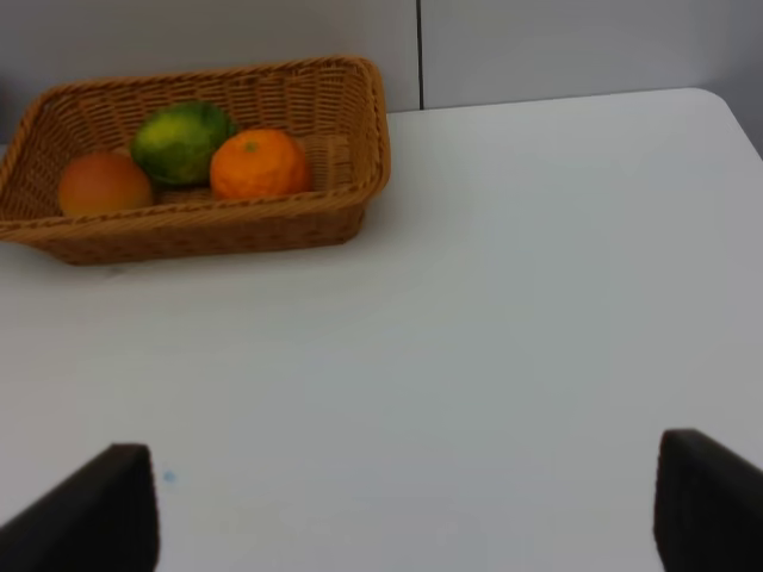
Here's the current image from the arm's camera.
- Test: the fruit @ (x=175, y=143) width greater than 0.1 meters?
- No.
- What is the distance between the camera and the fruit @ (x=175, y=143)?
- 0.557 meters.
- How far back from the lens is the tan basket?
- 0.616 meters.
